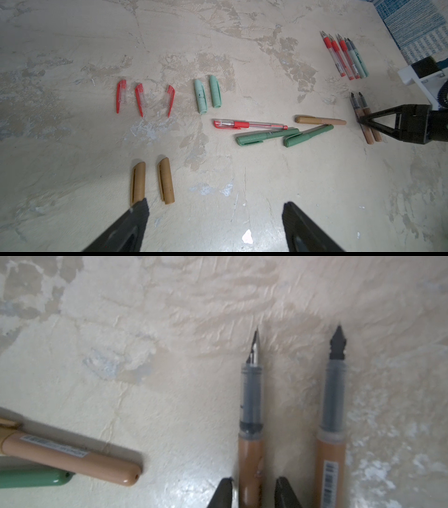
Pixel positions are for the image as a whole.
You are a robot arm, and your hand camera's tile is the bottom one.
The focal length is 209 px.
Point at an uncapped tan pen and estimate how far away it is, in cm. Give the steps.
Pixel: (250, 464)
Opposite edges: (238, 445), (263, 446)
Apparent span = √((263 − 238)² + (446 − 445)²) = 25 px
True span ≈ 1.1 cm
Depth = focal length × true span / apparent span = 209 × 1.1 / 25 = 9.2 cm
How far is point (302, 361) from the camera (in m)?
0.094
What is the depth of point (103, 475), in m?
0.107
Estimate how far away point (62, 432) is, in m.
0.122
